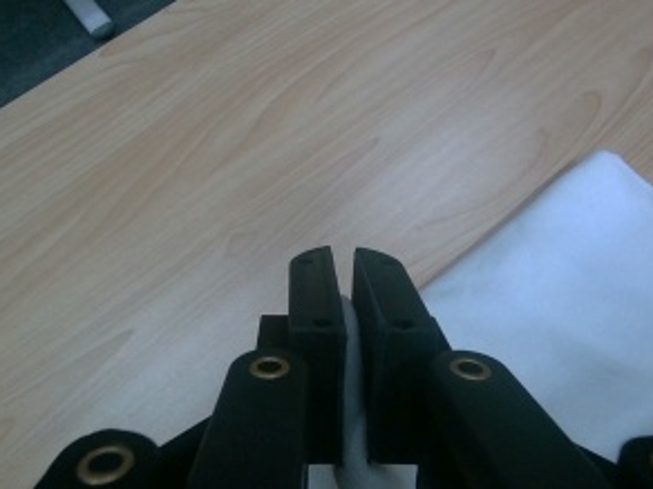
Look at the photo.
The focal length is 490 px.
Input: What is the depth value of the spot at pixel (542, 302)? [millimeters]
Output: 244
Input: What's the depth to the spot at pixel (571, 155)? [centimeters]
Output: 27.9
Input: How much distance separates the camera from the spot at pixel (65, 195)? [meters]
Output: 0.286
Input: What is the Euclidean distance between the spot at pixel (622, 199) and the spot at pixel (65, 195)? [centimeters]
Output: 31.4
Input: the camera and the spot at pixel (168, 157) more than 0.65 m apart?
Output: no
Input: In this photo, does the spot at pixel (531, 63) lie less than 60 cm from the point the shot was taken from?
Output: yes
